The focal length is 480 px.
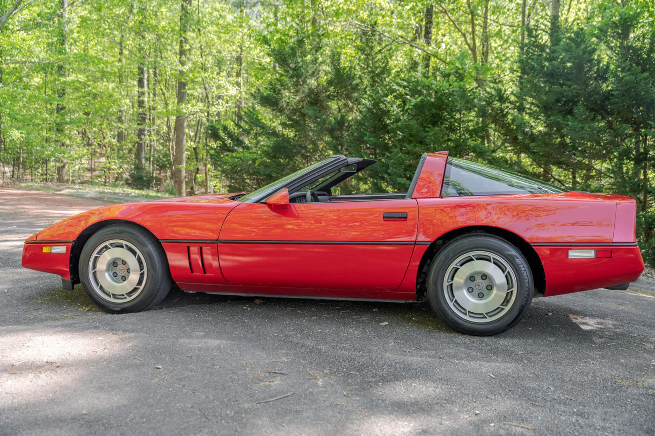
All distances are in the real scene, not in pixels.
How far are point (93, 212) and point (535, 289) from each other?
11.5 ft

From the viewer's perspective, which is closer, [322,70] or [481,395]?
[481,395]

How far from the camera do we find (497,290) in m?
3.31

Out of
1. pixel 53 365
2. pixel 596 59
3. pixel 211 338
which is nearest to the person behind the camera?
pixel 53 365

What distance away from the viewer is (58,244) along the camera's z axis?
12.6ft

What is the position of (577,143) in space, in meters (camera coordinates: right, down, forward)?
(4.24, -1.27, 8.09)

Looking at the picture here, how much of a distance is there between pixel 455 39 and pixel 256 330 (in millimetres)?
18586

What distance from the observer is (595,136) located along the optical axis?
7.73 m

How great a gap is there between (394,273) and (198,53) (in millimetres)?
21348

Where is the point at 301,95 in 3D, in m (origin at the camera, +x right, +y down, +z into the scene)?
(-0.83, -3.94, 15.23)

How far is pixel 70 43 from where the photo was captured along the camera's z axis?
21578 millimetres

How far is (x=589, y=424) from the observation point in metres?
2.18

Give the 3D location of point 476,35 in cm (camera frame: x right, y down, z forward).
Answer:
(606, -740, 1930)

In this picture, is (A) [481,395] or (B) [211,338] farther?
(B) [211,338]

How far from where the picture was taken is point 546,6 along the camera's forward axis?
14.3 m

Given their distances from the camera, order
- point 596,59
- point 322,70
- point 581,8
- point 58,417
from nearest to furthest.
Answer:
point 58,417
point 596,59
point 322,70
point 581,8

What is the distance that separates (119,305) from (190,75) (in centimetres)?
1772

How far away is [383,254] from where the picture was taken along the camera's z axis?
11.3 feet

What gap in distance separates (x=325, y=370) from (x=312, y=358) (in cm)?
19

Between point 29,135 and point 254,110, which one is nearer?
point 254,110

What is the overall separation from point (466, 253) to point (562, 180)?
6.76 metres

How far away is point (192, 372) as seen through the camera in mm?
2609

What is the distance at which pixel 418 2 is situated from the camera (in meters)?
15.2
